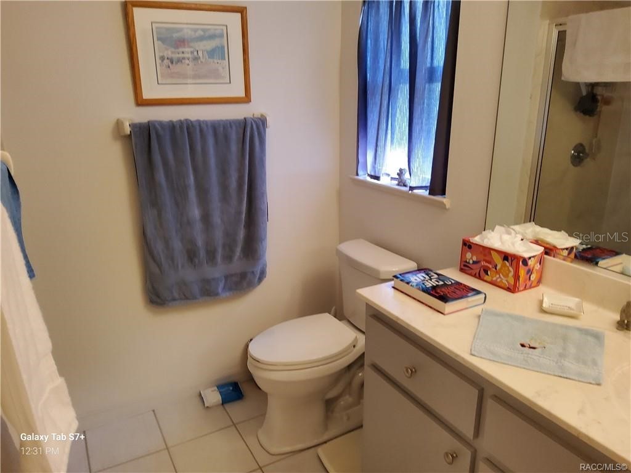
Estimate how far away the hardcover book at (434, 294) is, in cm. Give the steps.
Edges: (398, 273), (475, 307)
Physical span ≈ 25.6 cm
Span in the image = √((475 - 398)² + (307 - 273)²) = 84 px
Focal length ≈ 470 px
Depth = focal length × physical span / span in the image = 470 × 25.6 / 84 = 143.2 cm
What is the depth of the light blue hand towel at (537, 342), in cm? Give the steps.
Edges: (474, 334), (604, 360)
Physical span ≈ 33.0 cm
Span in the image = √((604 - 474)² + (360 - 334)²) = 133 px
Depth = focal length × physical span / span in the image = 470 × 33.0 / 133 = 116.6 cm
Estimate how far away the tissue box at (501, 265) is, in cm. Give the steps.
Edges: (459, 261), (542, 272)
Physical span ≈ 27.5 cm
Span in the image = √((542 - 459)² + (272 - 261)²) = 84 px
Depth = focal length × physical span / span in the image = 470 × 27.5 / 84 = 153.9 cm
